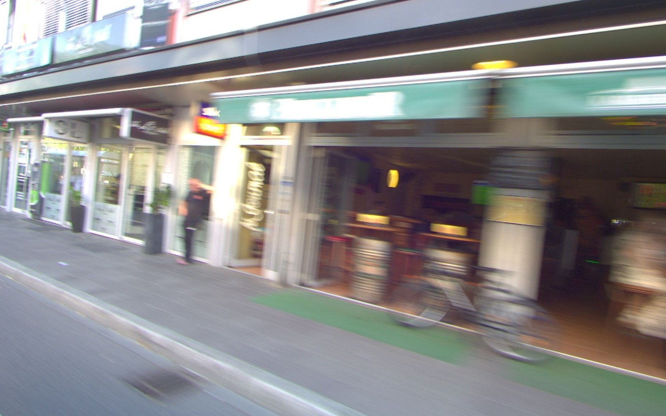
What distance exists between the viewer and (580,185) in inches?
451

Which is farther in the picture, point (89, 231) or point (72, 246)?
point (89, 231)

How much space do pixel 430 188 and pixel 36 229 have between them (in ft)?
39.6

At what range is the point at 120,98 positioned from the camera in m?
7.80

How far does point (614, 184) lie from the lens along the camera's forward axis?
11.0m

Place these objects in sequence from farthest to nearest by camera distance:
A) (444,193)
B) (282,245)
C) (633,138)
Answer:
1. (444,193)
2. (282,245)
3. (633,138)

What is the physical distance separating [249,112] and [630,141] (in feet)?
13.2

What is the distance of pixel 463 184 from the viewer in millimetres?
13310

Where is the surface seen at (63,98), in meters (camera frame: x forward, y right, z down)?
(8.53, -6.00, -2.35)

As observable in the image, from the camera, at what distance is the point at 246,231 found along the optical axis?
24.9 ft

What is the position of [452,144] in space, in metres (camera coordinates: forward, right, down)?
(4.79, 1.52, -0.77)

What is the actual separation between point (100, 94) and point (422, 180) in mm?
10346

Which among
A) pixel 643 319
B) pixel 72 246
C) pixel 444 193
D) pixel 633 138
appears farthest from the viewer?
pixel 444 193

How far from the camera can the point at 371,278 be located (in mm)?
5483

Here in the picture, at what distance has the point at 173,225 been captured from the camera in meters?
7.85

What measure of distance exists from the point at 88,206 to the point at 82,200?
0.24 m

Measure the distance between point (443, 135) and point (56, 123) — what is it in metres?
9.04

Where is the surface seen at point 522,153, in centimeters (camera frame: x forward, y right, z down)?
(429, 218, -59)

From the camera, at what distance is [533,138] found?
4.28 m

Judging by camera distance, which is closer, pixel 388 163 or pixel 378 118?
pixel 378 118

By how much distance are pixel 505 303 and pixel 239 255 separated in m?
5.21

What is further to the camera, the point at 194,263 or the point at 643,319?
the point at 194,263

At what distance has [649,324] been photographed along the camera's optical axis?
383 centimetres
